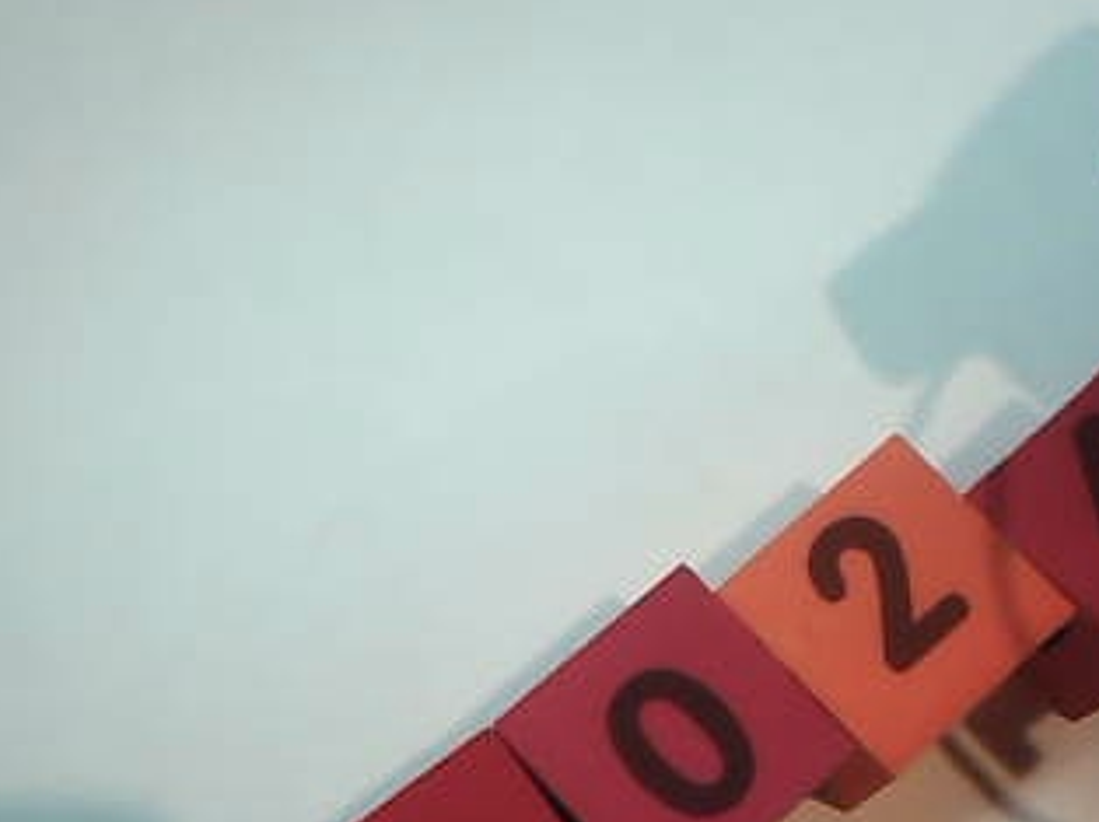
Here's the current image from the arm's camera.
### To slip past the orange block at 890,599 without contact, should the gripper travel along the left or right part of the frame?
left

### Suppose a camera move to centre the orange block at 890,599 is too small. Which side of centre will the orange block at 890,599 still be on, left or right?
right

